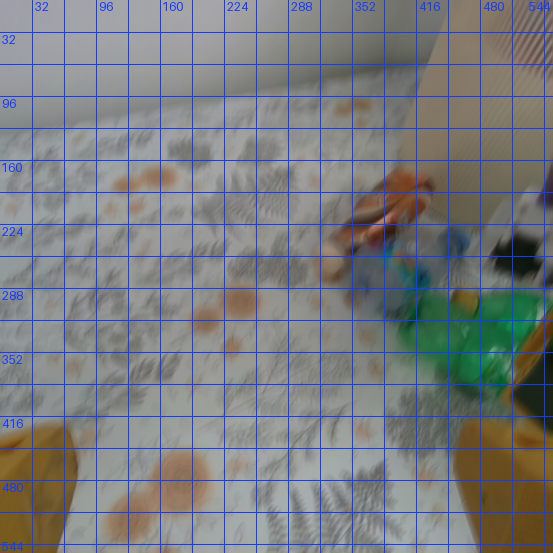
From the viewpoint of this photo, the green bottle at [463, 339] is 39 centimeters away.
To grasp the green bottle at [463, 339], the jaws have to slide right.
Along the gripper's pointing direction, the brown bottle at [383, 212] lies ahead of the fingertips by 39 centimeters.
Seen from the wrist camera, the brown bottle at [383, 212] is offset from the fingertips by 13 centimeters right.
